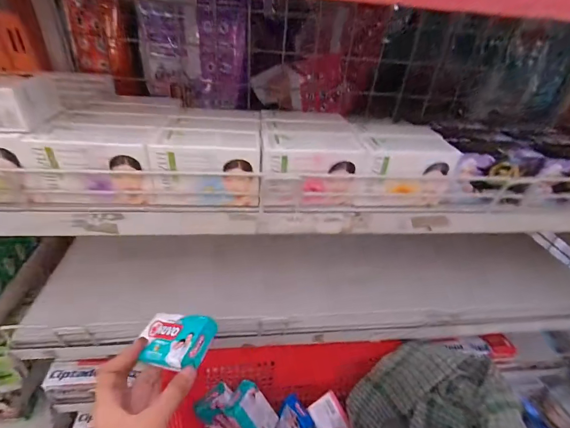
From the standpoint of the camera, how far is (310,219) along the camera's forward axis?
0.990ft

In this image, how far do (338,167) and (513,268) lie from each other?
1.492 ft

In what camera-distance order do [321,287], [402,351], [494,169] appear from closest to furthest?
[494,169], [402,351], [321,287]

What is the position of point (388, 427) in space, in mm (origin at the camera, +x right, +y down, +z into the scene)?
(144, 298, 432)

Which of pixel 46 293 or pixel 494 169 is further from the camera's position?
pixel 46 293

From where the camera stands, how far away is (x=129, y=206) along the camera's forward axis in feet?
0.92

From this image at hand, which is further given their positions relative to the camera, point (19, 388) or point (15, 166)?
point (19, 388)

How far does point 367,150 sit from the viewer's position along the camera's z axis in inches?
10.94

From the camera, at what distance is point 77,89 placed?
0.37 m

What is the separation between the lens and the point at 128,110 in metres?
0.32

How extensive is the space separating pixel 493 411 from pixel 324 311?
33.6 cm

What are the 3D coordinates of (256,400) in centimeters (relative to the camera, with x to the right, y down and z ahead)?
(-3.9, 25.8, 42.9)

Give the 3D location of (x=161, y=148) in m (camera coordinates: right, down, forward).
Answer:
(-0.100, -0.053, 0.250)

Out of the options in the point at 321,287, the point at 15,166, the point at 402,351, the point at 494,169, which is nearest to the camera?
the point at 15,166

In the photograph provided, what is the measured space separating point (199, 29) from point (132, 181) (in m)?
0.29

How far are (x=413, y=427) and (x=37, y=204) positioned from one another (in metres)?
0.51

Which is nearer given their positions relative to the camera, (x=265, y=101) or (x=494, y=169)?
(x=494, y=169)

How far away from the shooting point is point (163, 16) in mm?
424

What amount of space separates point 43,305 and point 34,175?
0.31 m

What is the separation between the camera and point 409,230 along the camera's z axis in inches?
12.60

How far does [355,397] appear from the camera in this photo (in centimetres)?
46.5

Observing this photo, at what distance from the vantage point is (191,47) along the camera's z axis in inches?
17.57

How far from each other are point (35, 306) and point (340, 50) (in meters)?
0.60
